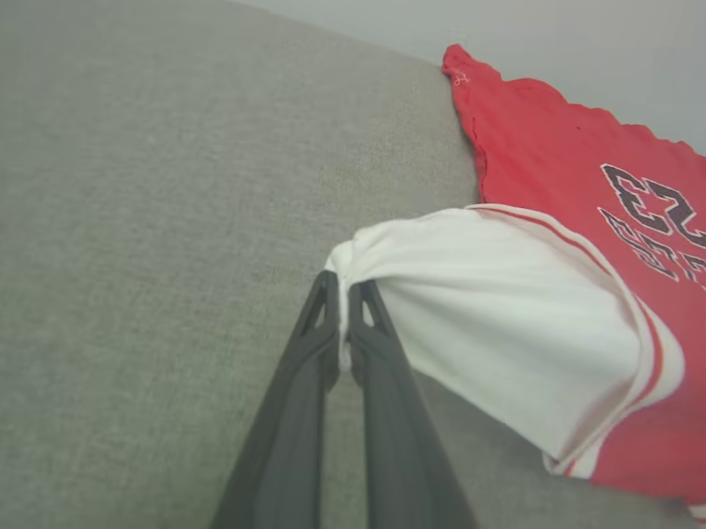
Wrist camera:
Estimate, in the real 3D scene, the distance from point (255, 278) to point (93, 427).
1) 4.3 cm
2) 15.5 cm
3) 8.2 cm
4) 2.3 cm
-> 3)
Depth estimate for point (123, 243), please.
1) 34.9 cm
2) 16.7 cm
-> 2)
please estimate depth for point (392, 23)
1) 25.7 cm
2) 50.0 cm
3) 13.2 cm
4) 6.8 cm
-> 2)
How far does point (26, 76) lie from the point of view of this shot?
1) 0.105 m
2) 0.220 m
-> 2)
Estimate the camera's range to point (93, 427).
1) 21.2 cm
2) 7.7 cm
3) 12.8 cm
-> 3)
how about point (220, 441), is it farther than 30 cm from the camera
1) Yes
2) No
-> 2)
